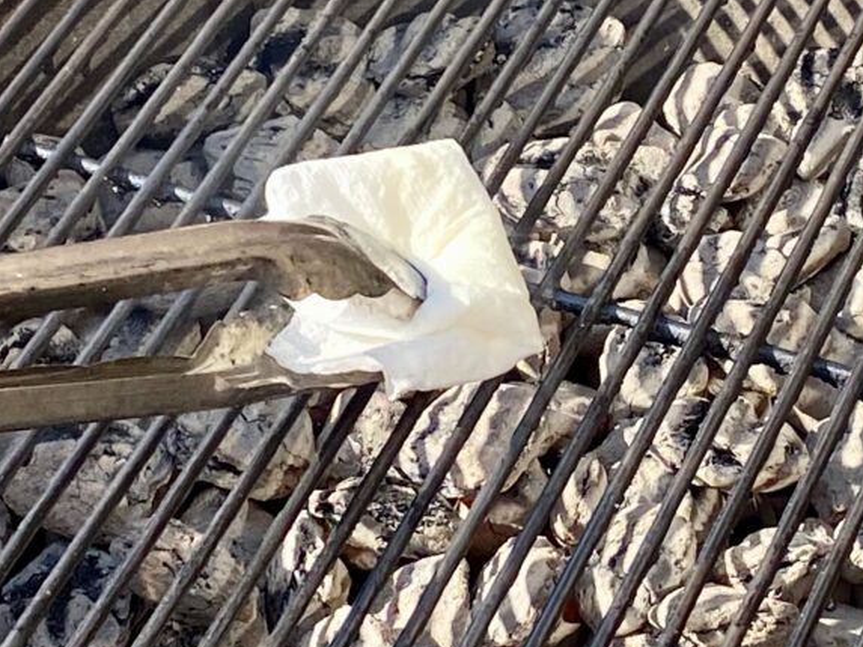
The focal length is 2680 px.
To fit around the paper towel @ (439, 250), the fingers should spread 6.3 cm.
